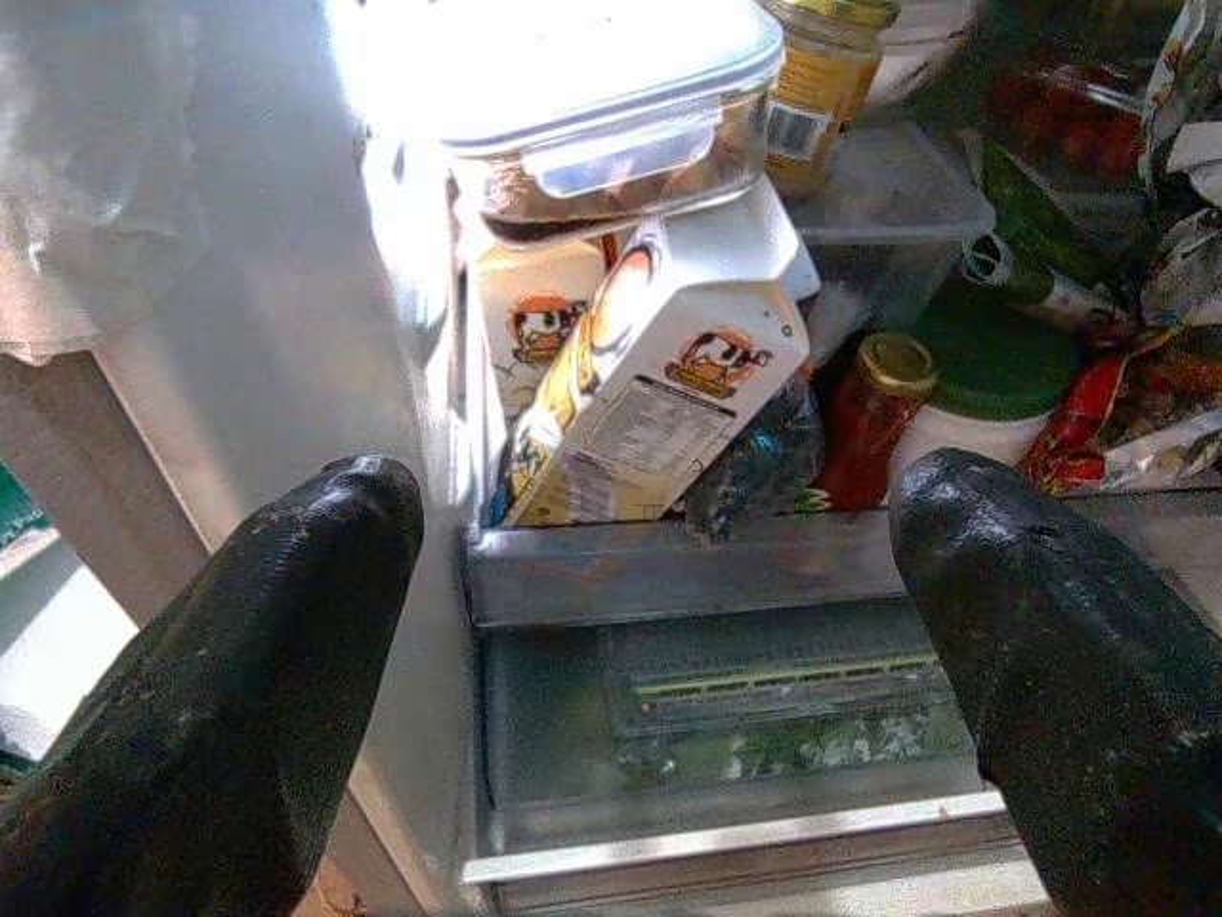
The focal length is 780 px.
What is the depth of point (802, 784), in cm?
43.7
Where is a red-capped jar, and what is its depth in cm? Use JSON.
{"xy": [884, 390], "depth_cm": 35.7}
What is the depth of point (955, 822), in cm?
43.1
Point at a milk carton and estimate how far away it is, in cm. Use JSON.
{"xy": [690, 335], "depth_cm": 30.8}
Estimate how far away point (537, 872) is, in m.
0.39
